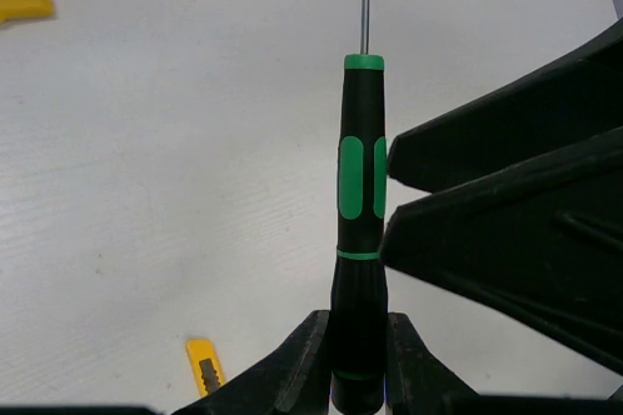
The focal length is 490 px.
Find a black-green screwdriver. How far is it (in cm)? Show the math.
Pixel: (358, 319)
Opposite edges: (338, 187), (384, 189)
Apparent size = √((384 − 338)² + (189 − 187)²) = 46 px
True size ≈ 1.2 cm
Depth = focal length × true size / apparent size = 490 × 1.2 / 46 = 12.8 cm
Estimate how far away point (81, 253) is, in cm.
23.8
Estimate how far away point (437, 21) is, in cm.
39.6
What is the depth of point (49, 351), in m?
0.226
